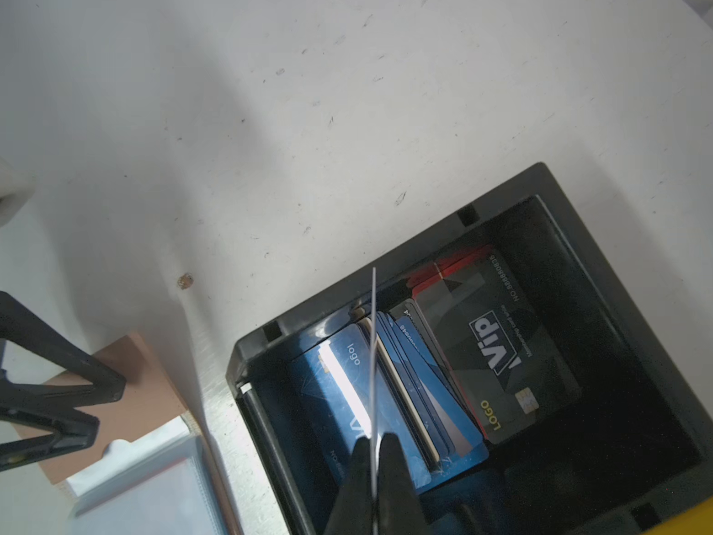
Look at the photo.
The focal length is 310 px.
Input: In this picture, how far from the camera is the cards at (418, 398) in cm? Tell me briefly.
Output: About 16.8 centimetres from the camera.
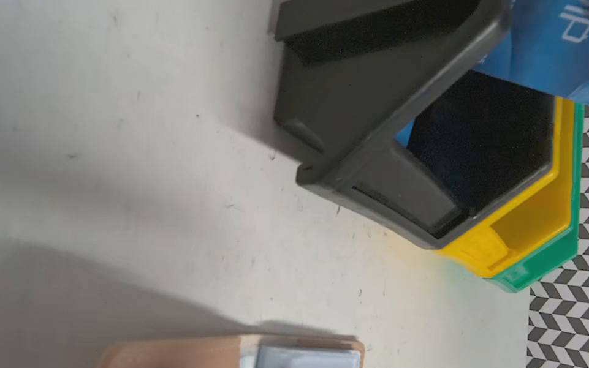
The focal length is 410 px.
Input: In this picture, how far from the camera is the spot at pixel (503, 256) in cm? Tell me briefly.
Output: About 30.1 centimetres from the camera.
